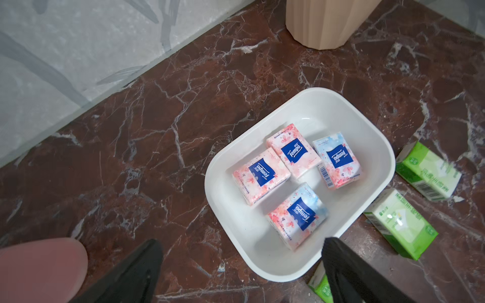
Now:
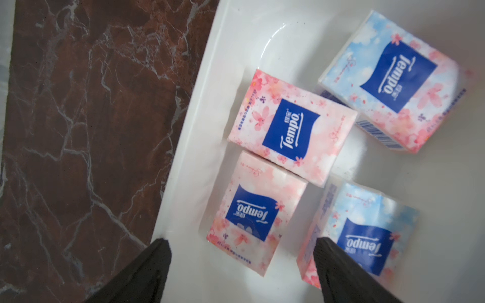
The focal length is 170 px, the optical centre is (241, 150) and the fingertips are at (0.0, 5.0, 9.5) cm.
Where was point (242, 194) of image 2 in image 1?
[262, 162]
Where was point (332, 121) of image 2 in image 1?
[311, 156]
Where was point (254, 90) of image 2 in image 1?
[288, 128]
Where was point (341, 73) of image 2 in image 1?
[321, 143]
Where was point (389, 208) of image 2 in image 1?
[318, 203]
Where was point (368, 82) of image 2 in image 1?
[329, 152]
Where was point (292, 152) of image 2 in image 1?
[291, 158]
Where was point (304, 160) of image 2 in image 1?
[294, 164]
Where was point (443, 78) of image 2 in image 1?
[354, 166]
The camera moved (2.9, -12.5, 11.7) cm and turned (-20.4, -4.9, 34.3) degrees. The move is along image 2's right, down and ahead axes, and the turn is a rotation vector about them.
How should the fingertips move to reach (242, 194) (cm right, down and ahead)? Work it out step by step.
In image 1: (262, 162)
Lens distortion: small
With the camera's turn undone = (262, 162) rotated by (20.4, 4.9, -34.3) degrees = (262, 84)
Parallax in y = 84 - 194 = -110 px
Pixels from centre = 84 - 150 = -66 px
Depth = (focal length * move down - pixels from centre * move ahead) / parallax = (170 * (-12.5) - (-66) * 11.7) / (-110) = (-2125 - (-772.2)) / (-110) = -1352.8 / (-110) = 12.3 cm
Right of the camera: about 0.1 cm
Down from the camera: about 3.0 cm
Offset = (right, down, depth) - fingertips = (0.1, 3.0, 12.3) - (0.0, 5.0, 9.5) = (0.1, -2.0, 2.8) cm
If I closed now, would that point be between the fingertips? no
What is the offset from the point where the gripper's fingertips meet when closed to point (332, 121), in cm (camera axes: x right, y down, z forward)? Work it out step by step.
In image 1: (311, 156)
Lens distortion: small
With the camera's turn undone = (311, 156) rotated by (20.4, 4.9, -34.3) degrees = (306, 44)
Parallax in y = 44 - 121 = -77 px
Pixels from centre = 44 - 150 = -106 px
Depth = (focal length * move down - pixels from centre * move ahead) / parallax = (170 * (-12.5) - (-106) * 11.7) / (-77) = (-2125 - (-1240.2)) / (-77) = -884.8 / (-77) = 11.5 cm
Right of the camera = (x - centre x) * depth / focal length = (332 - 241) * 11.5 / 170 = 6.2 cm
Down from the camera = (y - centre y) * depth / focal length = (121 - 150) * 11.5 / 170 = -2.0 cm
Offset = (right, down, depth) - fingertips = (6.2, -2.0, 11.5) - (0.0, 5.0, 9.5) = (6.2, -7.0, 2.0) cm
If I closed now, would that point be between the fingertips? no
